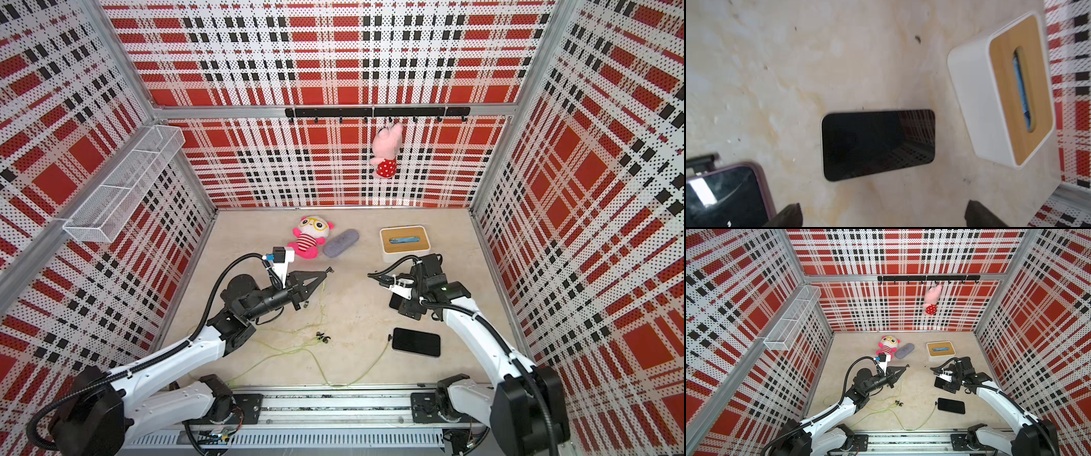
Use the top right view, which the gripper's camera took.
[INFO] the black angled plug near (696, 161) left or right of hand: Left.
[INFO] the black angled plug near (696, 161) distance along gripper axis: 4.8 centimeters.
